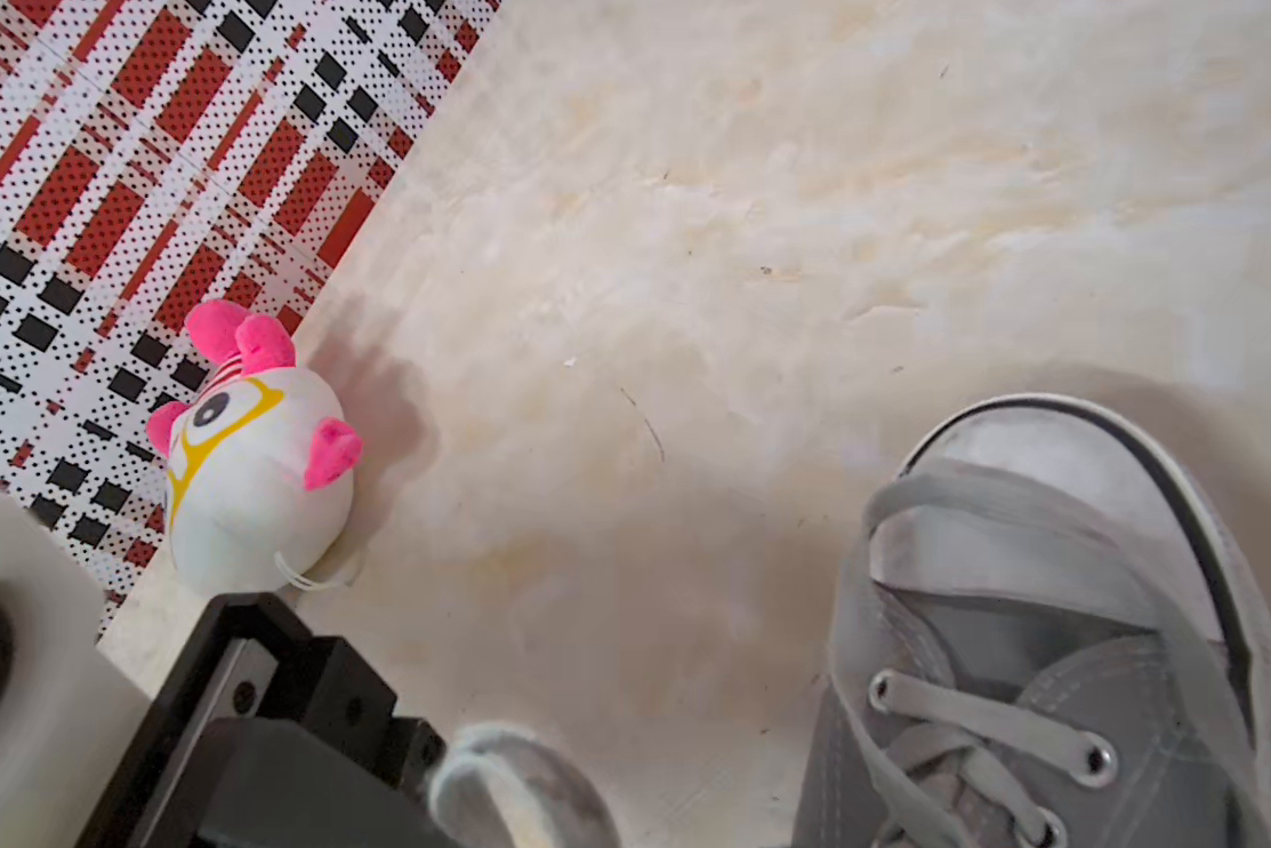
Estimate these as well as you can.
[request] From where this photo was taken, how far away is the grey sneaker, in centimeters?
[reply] about 14.9 cm
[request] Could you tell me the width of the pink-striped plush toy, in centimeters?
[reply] about 9.7 cm
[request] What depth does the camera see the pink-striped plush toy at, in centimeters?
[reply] about 38.2 cm
